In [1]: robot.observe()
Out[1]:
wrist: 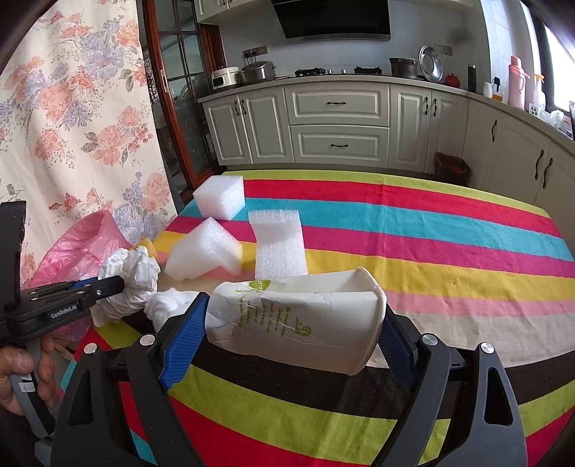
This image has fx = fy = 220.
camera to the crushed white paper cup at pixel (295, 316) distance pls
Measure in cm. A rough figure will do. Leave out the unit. 10
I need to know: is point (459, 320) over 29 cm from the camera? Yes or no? No
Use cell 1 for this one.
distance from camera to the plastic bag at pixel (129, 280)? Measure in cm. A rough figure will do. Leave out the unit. 18
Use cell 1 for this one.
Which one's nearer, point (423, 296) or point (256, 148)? point (423, 296)
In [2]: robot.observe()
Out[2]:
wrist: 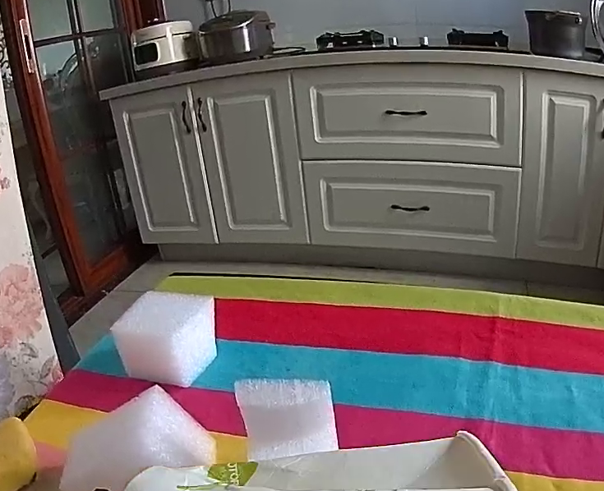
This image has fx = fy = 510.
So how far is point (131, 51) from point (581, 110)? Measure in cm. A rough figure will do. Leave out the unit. 168
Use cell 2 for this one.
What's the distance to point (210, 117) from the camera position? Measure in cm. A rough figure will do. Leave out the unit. 180
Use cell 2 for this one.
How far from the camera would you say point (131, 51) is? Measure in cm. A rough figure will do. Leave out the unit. 193
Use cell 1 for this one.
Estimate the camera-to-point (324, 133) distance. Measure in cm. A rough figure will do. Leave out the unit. 149
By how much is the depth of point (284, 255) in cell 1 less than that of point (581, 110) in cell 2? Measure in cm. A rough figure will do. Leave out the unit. 115
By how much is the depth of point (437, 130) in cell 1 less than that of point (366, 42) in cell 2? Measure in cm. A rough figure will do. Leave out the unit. 57
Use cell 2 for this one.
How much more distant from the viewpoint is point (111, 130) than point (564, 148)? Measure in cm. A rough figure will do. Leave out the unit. 76
